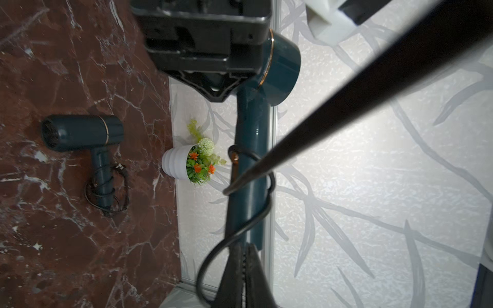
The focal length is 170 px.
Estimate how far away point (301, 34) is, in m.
0.526
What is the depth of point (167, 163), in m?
0.599
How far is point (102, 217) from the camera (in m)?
0.433
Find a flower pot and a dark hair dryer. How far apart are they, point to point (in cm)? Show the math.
Flower pot: pixel (173, 161), depth ≈ 58.5 cm
Dark hair dryer: pixel (69, 133), depth ≈ 31.7 cm
Difference in the image plane ≈ 10.4 cm
Depth difference = 58.5 - 31.7 = 26.8 cm
Total distance = √(difference in the image plane² + depth difference²) = √(10.4² + 26.8²) = 28.7 cm
